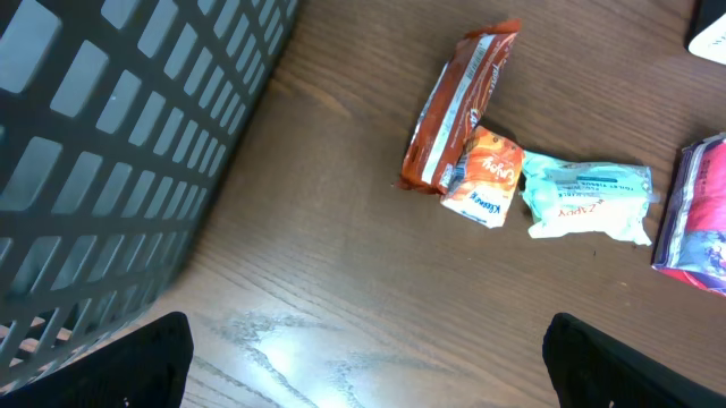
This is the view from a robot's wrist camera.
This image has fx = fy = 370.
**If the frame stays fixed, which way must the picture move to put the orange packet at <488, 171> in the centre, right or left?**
left

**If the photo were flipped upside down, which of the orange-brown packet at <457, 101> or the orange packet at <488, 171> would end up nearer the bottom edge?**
the orange-brown packet

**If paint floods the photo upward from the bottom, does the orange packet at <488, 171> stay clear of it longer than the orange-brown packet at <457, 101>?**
no

